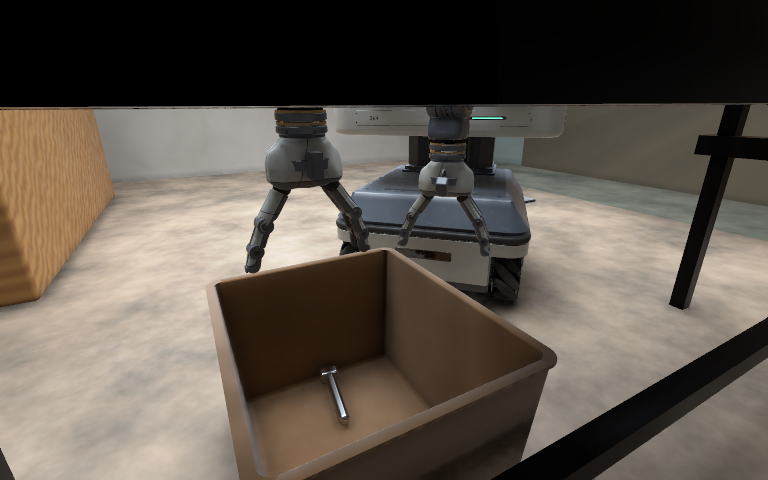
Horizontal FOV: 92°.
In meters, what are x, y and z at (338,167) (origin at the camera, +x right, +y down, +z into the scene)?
(-0.056, -0.089, 0.456)

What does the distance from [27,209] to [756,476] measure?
1548 millimetres

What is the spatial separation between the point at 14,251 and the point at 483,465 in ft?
3.72

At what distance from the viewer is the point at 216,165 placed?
8.926 ft

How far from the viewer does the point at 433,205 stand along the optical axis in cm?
89.5

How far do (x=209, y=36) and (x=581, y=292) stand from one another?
1.09 metres

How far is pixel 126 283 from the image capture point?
1042 millimetres

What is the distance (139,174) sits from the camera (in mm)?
2516

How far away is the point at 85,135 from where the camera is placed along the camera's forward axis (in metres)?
1.69

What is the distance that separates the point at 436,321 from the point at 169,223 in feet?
4.75

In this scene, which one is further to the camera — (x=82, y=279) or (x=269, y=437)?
(x=82, y=279)

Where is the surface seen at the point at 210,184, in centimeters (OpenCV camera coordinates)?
(-111.9, -35.8, 239.6)

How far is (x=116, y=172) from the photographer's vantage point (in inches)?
96.61

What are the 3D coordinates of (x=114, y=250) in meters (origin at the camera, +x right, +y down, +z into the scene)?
(-0.933, 0.036, 1.286)

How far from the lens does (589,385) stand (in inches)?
25.54

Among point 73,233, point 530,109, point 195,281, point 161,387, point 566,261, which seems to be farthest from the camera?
point 73,233

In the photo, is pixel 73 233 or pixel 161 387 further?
pixel 73 233

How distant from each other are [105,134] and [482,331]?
2803 mm

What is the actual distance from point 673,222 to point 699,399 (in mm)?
1410

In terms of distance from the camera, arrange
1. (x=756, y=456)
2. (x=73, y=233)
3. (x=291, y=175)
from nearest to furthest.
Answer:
(x=291, y=175) → (x=756, y=456) → (x=73, y=233)

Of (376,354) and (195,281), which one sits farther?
(195,281)

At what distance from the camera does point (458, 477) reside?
14.46 inches

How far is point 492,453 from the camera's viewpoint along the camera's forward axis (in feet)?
1.26
